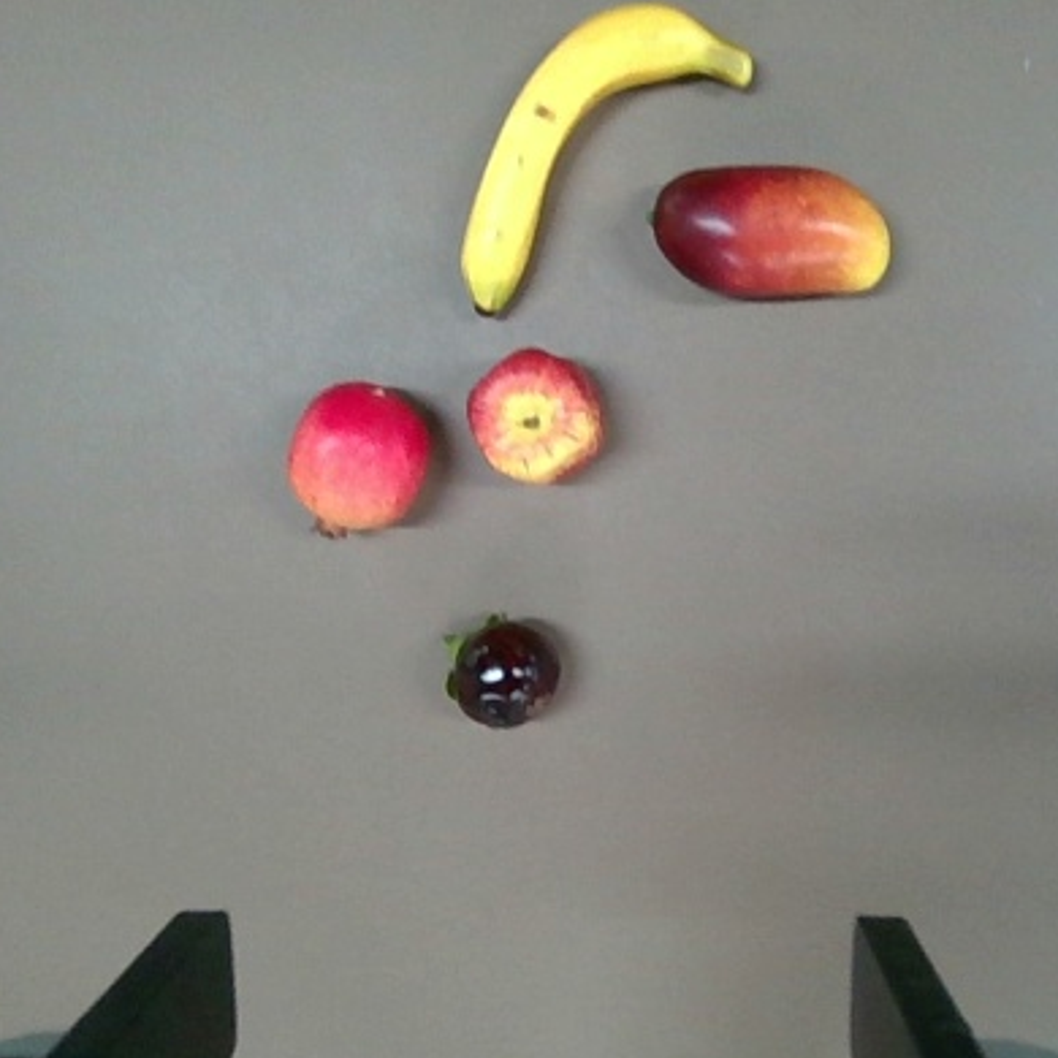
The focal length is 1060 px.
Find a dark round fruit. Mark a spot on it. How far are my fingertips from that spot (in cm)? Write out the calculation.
Where the fingertips would meet: pixel (542, 970), depth: about 16.4 cm
Dark round fruit: pixel (505, 671), depth: about 57.6 cm
Forward = object depth - fingertip depth = 57.6 - 16.4 = 41.2 cm
Right of the fingertips: about -4.6 cm
Down from the fingertips: about -0.9 cm
Total distance = sqrt(forward^2 + right^2 + down^2) = sqrt(41.2^2 + (-4.6)^2 + (-0.9)^2) = 41.5 cm
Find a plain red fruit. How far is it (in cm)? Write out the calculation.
Pixel: (362, 440)
Edges: (359, 381), (359, 530)
Span in pixels = 530 - 381 = 149 px
Physical span: about 7.9 cm
Depth = focal length * physical span / span in pixels = 1060 * 7.9 / 149 = 56.2 cm
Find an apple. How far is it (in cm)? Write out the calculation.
Pixel: (535, 419)
Edges: (502, 359), (571, 473)
Span in pixels = sqrt((571 - 502)^2 + (473 - 359)^2) = 133 px
Physical span: about 6.8 cm
Depth = focal length * physical span / span in pixels = 1060 * 6.8 / 133 = 54.2 cm
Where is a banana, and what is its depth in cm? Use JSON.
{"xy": [644, 44], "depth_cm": 53.2}
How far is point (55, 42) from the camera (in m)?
0.589
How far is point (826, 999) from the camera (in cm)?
64.3
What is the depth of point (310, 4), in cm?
57.4
